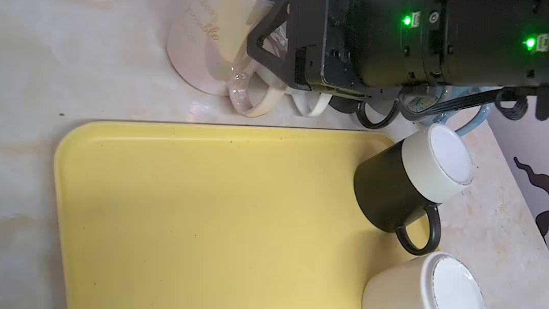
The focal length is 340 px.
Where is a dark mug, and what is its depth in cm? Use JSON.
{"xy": [419, 171], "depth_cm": 33.7}
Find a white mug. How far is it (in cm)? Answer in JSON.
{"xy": [423, 300], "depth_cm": 28.1}
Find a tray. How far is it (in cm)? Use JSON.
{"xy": [224, 250], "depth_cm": 28.5}
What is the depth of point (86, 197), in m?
0.243
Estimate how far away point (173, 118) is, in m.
0.311
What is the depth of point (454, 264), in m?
0.312
